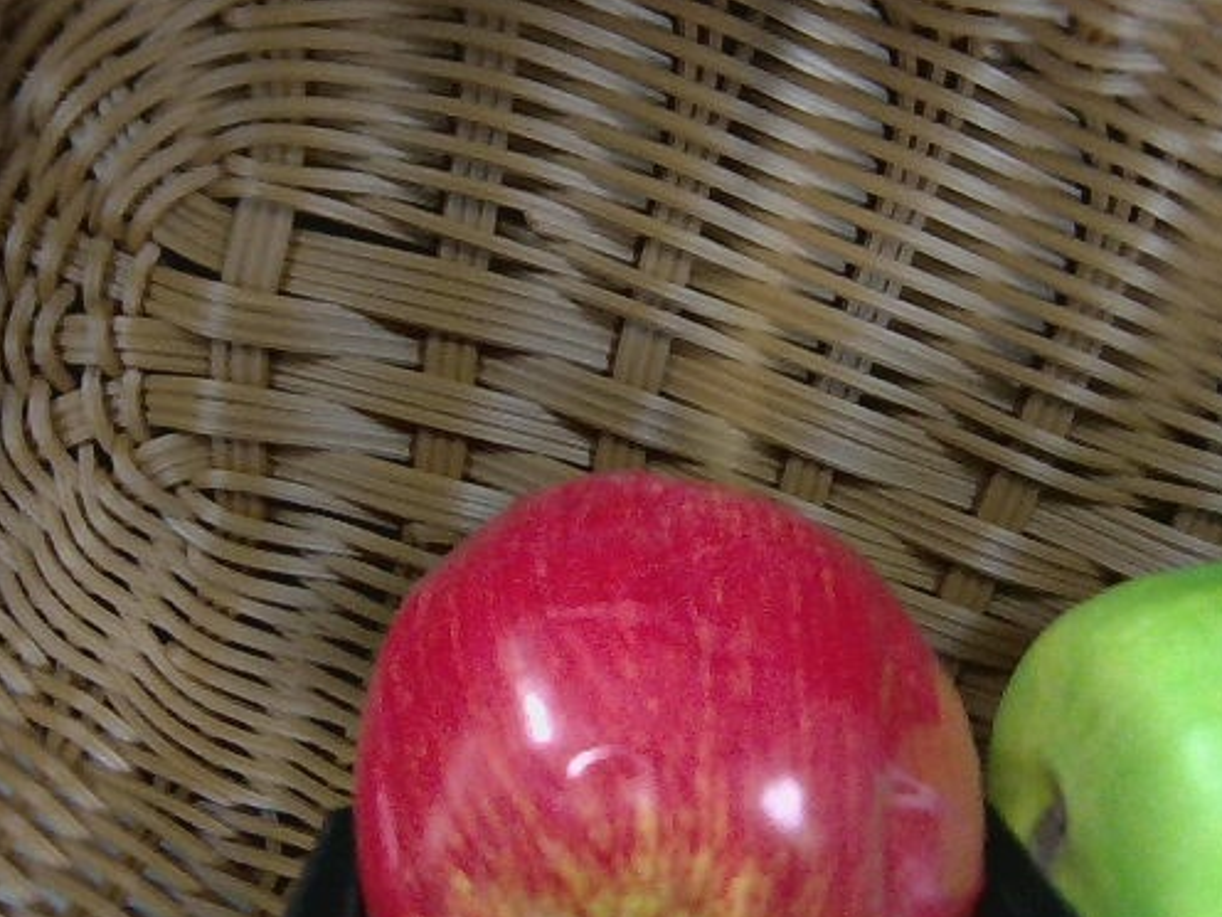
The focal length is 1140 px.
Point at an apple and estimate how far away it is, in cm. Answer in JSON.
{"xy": [673, 772], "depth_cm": 11.9}
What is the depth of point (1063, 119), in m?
0.18
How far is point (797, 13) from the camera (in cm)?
17.4
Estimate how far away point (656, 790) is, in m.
0.12
